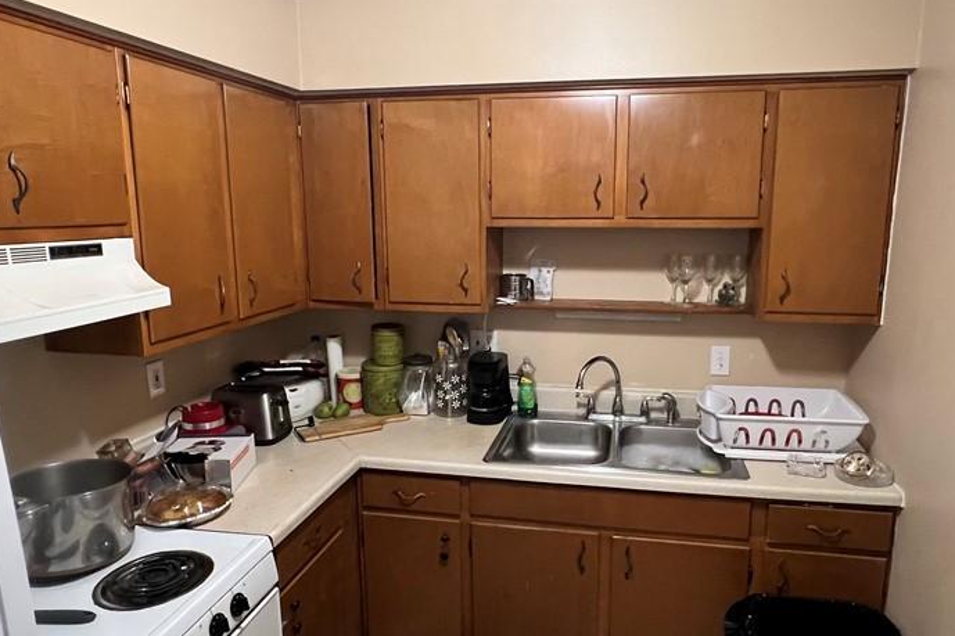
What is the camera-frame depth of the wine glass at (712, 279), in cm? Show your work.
Opposite edges: (713, 254), (713, 304)
Actual size across the line of sight ≈ 19.3 cm
Size in pixels = 304 - 254 = 50 px
Focal length ≈ 620 px
Distance = focal length × actual size / size in pixels = 620 × 19.3 / 50 = 239.3 cm
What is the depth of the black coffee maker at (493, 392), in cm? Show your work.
Opposite edges: (489, 349), (488, 425)
Actual size across the line of sight ≈ 29.9 cm
Size in pixels = √((489 - 488)² + (425 - 349)²) = 76 px
Distance = focal length × actual size / size in pixels = 620 × 29.9 / 76 = 243.9 cm
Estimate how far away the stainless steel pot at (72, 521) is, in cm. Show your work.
Opposite edges: (72, 459), (72, 580)
Actual size across the line of sight ≈ 27.5 cm
Size in pixels = 580 - 459 = 121 px
Distance = focal length × actual size / size in pixels = 620 × 27.5 / 121 = 140.9 cm
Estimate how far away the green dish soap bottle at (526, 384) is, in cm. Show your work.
Opposite edges: (526, 358), (526, 418)
Actual size across the line of sight ≈ 24.3 cm
Size in pixels = 418 - 358 = 60 px
Distance = focal length × actual size / size in pixels = 620 × 24.3 / 60 = 251.1 cm
